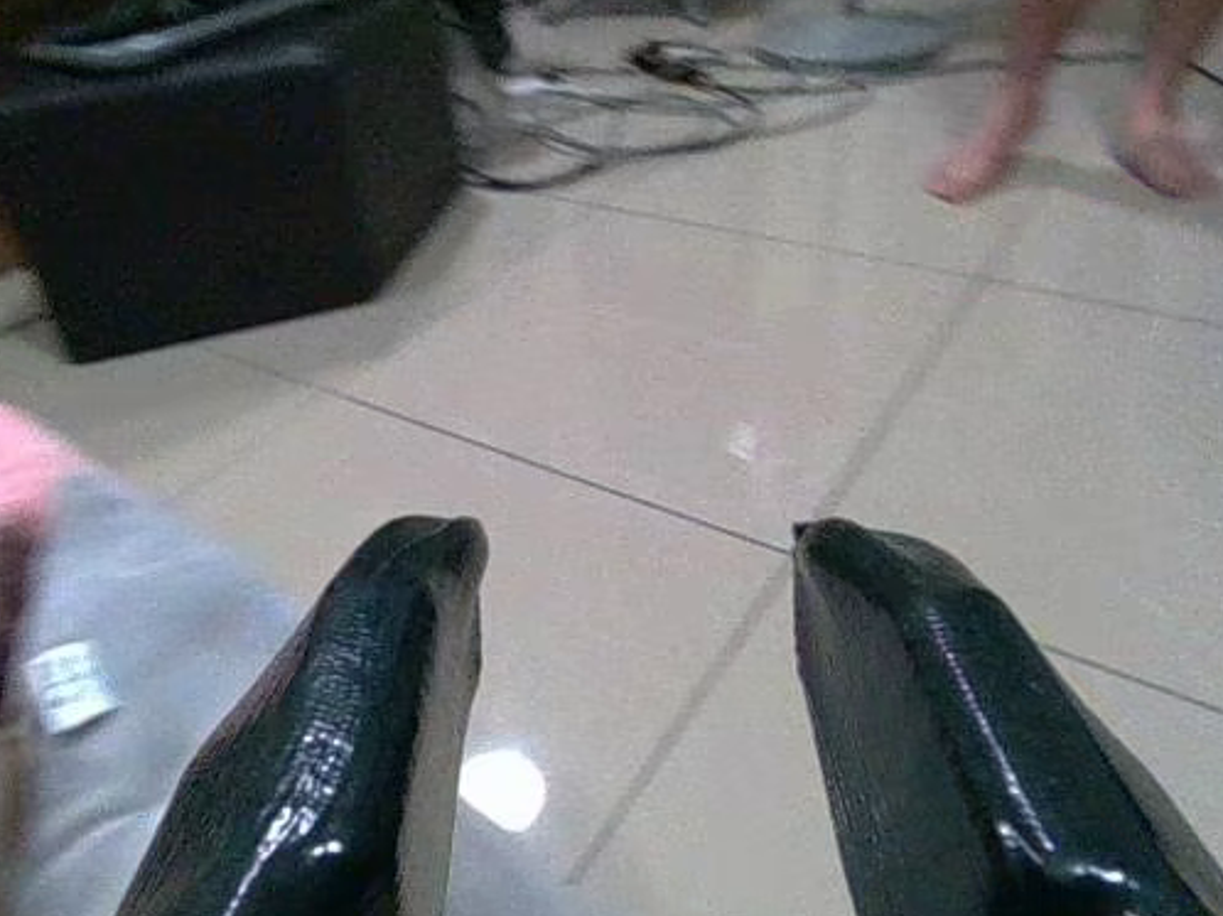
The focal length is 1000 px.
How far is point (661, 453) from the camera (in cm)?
92.0
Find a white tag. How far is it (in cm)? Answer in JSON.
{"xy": [67, 681], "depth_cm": 30.3}
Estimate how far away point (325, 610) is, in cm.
7.4
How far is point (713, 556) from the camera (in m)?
0.821
